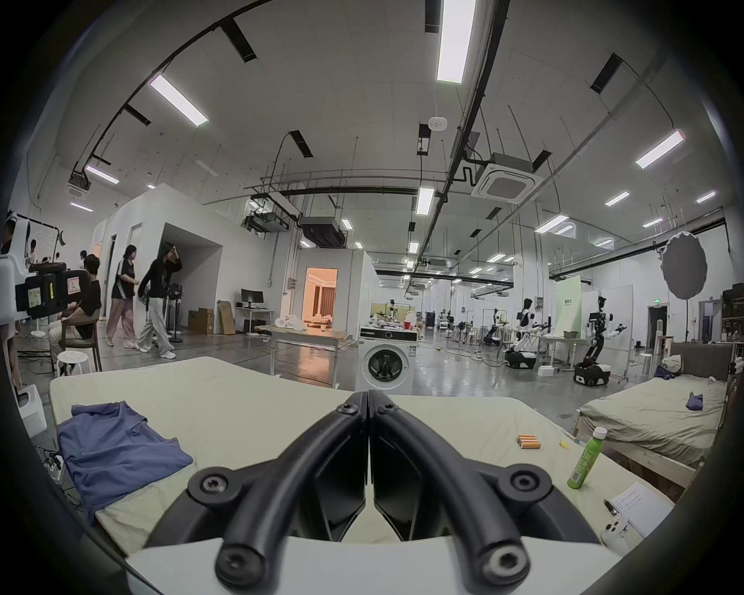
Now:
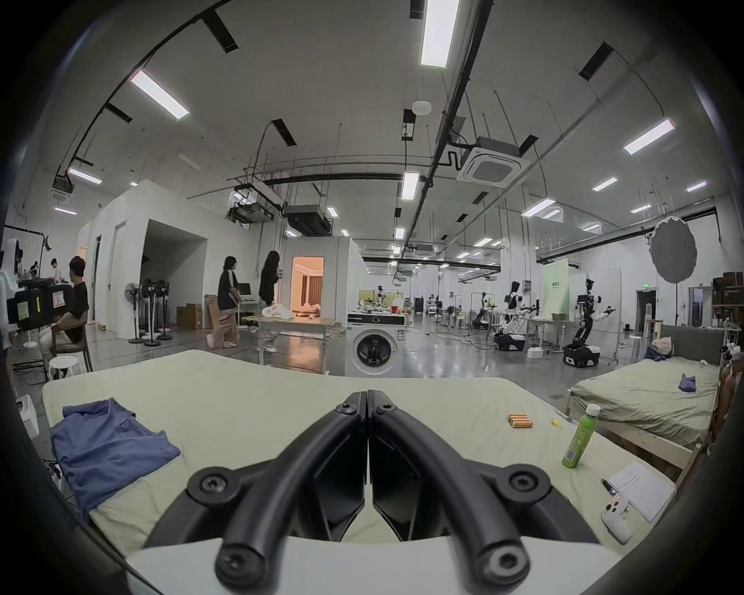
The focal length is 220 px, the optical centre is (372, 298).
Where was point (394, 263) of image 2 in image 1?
[407, 277]
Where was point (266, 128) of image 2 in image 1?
[283, 139]
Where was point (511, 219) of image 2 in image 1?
[524, 234]
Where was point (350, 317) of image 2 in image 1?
[363, 332]
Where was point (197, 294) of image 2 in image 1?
[210, 299]
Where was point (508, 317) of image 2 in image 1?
[520, 335]
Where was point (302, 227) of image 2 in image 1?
[317, 239]
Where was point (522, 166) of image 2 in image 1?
[535, 182]
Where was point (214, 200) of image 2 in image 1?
[231, 208]
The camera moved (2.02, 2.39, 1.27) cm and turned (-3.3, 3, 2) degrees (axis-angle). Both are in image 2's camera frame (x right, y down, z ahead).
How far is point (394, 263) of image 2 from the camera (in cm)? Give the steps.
Match in image 1: (407, 277)
Lens distortion: small
With the camera's turn undone = (407, 277) rotated by (3.3, -3, -2) degrees = (395, 263)
Parallax in x = 395 − 394 = 1 px, too small to triangulate
Estimated depth ≈ 883.6 cm
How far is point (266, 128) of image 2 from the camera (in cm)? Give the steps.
Match in image 1: (283, 139)
Lens distortion: too large to triangulate
Estimated depth ≈ 412.7 cm
